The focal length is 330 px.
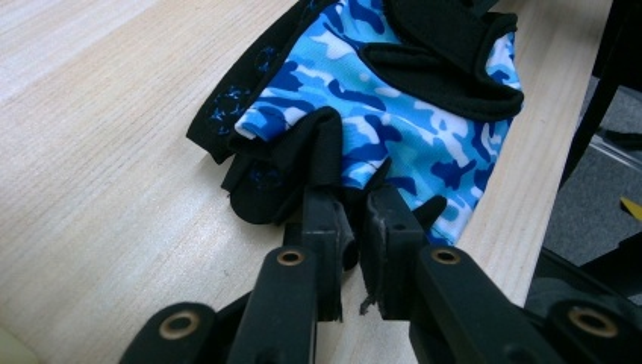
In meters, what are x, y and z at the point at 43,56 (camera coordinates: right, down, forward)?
(-0.108, -0.049, 0.127)

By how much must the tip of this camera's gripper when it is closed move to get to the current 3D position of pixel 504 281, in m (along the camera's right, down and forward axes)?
(0.055, 0.027, 0.002)

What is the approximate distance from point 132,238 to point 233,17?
10.7 centimetres

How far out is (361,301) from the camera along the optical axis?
105 mm

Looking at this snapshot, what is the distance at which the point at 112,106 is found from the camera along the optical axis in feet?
0.400

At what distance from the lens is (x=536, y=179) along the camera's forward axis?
136mm

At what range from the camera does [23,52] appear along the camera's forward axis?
0.415 feet

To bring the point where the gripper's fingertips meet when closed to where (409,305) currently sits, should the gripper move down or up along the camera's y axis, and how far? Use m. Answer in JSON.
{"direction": "down", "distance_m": 0.020}

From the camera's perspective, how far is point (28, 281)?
9.4cm

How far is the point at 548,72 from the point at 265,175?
16.2 centimetres

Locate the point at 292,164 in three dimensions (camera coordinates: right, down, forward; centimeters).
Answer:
(-0.7, -0.4, 8.1)

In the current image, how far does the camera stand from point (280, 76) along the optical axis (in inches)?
3.38

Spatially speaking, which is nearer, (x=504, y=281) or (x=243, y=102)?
(x=243, y=102)

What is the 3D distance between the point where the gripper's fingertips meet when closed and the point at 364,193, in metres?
0.029

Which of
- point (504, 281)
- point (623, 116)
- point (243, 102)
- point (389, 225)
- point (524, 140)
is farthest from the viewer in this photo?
point (623, 116)

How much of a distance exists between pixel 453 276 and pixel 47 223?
11.7 centimetres

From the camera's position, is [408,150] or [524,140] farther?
[524,140]

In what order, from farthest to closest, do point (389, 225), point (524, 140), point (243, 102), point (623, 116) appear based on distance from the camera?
point (623, 116) > point (524, 140) > point (243, 102) > point (389, 225)

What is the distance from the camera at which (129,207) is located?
0.107m

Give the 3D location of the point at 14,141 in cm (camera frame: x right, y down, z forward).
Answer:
(-10.4, -1.4, 11.1)

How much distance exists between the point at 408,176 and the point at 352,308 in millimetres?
46

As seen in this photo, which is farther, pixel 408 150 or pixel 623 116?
pixel 623 116

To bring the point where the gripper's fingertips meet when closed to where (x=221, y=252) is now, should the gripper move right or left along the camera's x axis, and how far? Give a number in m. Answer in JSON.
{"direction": "left", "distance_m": 0.041}

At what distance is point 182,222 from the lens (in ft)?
0.353

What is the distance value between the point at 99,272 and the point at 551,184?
0.169m

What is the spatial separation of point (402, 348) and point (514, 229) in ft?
0.207

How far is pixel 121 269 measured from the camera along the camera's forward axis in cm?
9.9
